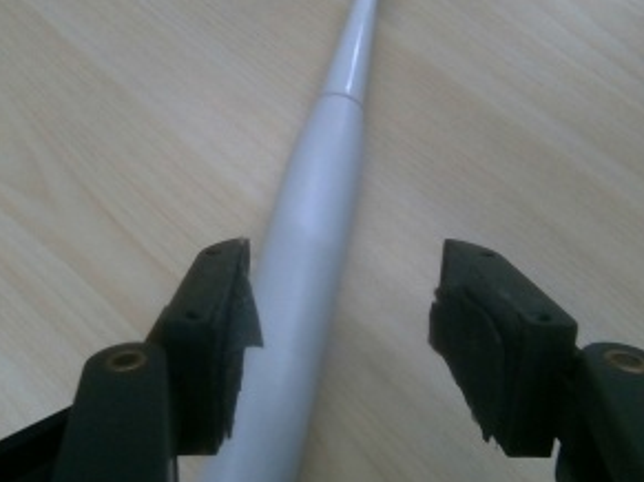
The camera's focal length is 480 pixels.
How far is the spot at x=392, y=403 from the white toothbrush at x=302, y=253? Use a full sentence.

The estimated distance from the white toothbrush at x=302, y=253 to the spot at x=392, y=403 is 0.054 metres.

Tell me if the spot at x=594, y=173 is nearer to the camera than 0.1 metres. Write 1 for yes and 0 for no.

0

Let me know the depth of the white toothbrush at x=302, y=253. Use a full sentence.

The white toothbrush at x=302, y=253 has a depth from the camera of 0.150 metres.

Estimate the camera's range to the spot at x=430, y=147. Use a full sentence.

The camera sees the spot at x=430, y=147 at a depth of 0.172 metres.

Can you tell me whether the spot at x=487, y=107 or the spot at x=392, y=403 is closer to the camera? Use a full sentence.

In the comparison between the spot at x=487, y=107 and the spot at x=392, y=403, the closer to the camera is the spot at x=392, y=403.

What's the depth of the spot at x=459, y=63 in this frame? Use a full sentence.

In this image, the depth of the spot at x=459, y=63 is roughly 0.181 metres.

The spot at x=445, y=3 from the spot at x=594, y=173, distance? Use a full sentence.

Measured in 3D, the distance from the spot at x=445, y=3 to the spot at x=594, y=173 is 0.085 metres.

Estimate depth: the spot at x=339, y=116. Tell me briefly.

The spot at x=339, y=116 is at a depth of 0.165 metres.

